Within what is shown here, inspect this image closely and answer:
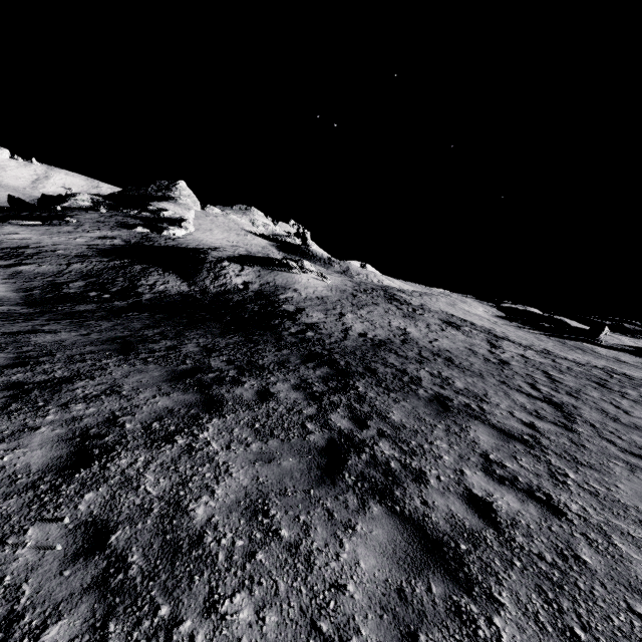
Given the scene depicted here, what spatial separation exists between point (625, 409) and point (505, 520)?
967 cm

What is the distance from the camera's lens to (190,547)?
9.06ft

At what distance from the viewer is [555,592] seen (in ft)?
9.61

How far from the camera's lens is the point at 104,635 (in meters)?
2.03

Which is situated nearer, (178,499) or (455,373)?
(178,499)

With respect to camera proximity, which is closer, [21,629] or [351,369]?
[21,629]

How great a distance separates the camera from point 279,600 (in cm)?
243

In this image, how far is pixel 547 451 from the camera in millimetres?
5938

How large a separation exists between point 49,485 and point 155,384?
3111mm

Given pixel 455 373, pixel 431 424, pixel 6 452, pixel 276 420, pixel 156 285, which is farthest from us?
pixel 156 285

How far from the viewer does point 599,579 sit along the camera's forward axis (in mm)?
3164

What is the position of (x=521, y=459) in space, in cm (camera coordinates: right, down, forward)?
(338, 235, 543)

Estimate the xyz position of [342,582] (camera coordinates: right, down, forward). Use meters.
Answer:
(0.18, 2.17, 2.66)

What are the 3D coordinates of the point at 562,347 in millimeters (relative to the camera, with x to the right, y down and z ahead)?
(22500, 2479, 29938)

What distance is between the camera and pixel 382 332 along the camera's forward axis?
1753cm

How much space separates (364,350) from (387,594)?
32.5 ft

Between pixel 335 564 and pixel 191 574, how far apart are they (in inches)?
47.1

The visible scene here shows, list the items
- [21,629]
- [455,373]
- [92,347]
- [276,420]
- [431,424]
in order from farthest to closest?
[455,373], [92,347], [431,424], [276,420], [21,629]

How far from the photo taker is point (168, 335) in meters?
10.9

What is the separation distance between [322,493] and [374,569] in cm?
103

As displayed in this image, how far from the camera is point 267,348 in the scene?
10.7 m

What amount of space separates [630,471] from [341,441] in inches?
209

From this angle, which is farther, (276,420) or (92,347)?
(92,347)
